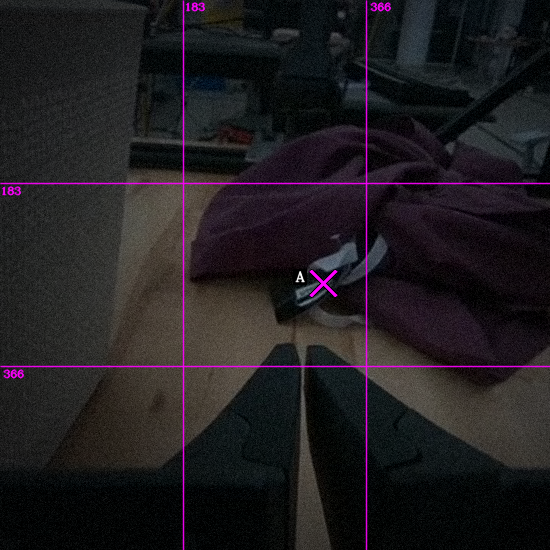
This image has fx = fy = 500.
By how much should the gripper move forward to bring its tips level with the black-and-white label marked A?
~31.0 cm
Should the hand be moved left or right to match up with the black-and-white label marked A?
right
